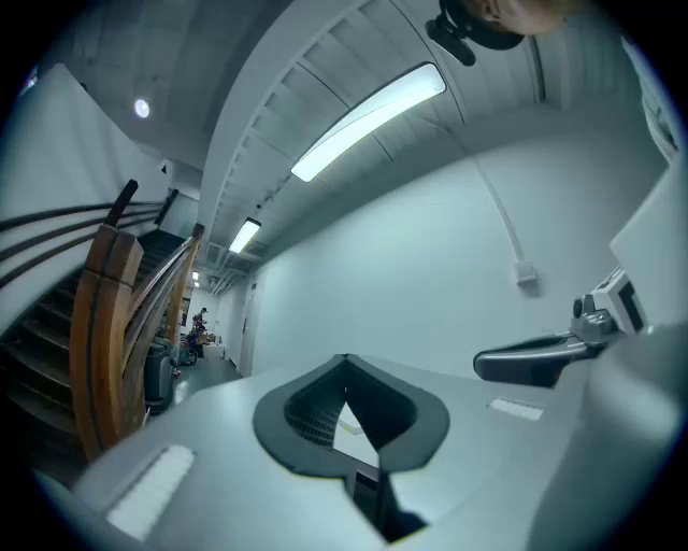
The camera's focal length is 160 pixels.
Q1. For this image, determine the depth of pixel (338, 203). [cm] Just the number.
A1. 169.7

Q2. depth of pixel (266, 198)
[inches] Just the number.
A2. 72.2

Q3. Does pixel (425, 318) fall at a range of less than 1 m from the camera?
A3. yes

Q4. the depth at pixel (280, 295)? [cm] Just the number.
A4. 208.5

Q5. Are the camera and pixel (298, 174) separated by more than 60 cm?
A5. yes

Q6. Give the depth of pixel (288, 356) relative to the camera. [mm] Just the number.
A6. 1571

